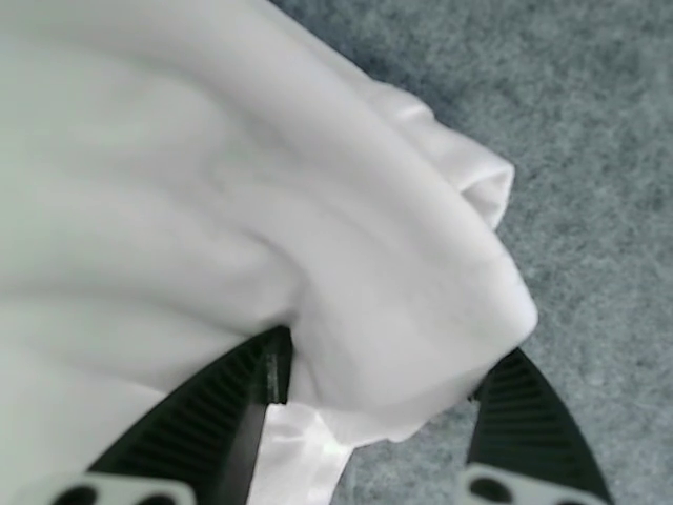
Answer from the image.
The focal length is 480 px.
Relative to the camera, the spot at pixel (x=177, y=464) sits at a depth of 8.3 cm.
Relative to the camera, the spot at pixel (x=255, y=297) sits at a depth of 14.0 cm.
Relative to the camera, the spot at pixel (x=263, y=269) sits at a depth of 13.8 cm.
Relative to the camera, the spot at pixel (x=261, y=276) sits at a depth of 13.9 cm.
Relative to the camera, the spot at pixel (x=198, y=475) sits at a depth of 8.2 cm.
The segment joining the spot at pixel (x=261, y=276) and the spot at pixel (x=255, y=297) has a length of 0.7 cm.
